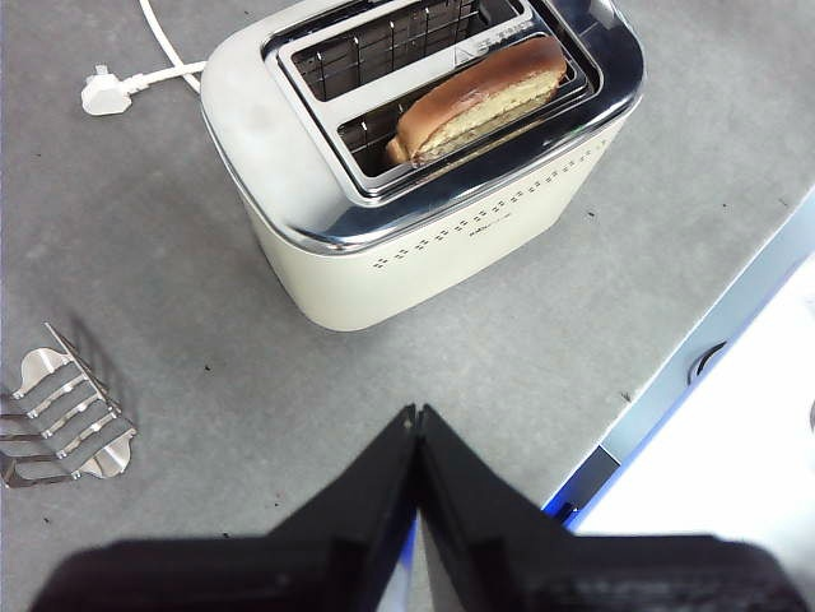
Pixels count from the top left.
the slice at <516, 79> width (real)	3.3 centimeters
